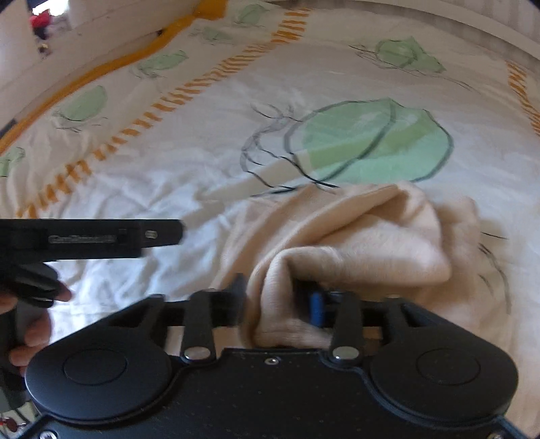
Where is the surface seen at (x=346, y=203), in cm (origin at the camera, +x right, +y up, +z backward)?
(4.5, 1.1, -14.9)

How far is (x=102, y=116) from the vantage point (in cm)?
43.7

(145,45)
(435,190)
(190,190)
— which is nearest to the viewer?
(435,190)

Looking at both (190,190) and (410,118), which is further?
(410,118)

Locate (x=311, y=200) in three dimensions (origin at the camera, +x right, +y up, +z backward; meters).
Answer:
(0.035, 0.020, -0.234)

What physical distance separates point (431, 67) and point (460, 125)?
1.221ft

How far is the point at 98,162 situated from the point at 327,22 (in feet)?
2.63

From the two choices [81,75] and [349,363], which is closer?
[349,363]

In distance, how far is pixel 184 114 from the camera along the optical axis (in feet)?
1.39

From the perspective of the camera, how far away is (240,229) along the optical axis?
0.23 m

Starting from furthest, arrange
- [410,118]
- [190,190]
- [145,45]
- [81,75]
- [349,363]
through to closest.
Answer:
[145,45]
[81,75]
[410,118]
[190,190]
[349,363]

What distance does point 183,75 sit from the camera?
0.55 meters

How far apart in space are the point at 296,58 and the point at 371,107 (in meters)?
0.32

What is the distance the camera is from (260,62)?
1.815 ft

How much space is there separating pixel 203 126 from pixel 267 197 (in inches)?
8.18

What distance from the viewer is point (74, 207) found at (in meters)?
0.30

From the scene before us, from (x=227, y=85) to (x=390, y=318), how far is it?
537 mm

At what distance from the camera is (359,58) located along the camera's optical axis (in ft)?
1.79

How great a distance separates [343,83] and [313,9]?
51.5 cm

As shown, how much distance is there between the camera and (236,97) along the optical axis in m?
0.44

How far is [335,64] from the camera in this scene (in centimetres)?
51.9

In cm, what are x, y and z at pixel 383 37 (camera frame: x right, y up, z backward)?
(35.7, 59.3, -59.6)

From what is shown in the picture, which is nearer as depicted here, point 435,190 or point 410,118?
point 435,190
